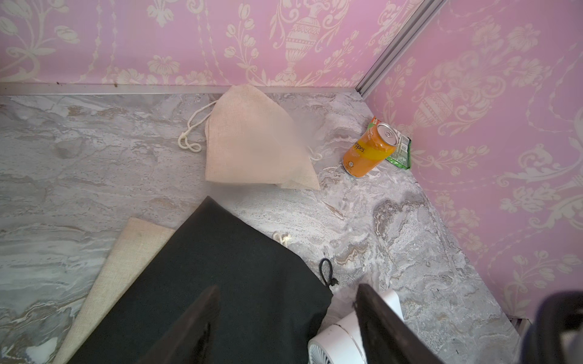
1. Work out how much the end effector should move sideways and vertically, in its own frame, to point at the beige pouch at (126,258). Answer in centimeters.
Go 19.7 cm left and 10.4 cm down.
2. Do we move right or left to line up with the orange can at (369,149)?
Right for the orange can at (369,149).
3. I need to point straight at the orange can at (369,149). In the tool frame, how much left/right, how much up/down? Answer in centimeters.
It's 16.0 cm right and 4.8 cm down.
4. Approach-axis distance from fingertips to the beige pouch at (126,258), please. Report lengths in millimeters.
About 118 mm, forward only.
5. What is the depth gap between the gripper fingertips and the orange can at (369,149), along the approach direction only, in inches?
12.9 in in the pointing direction.
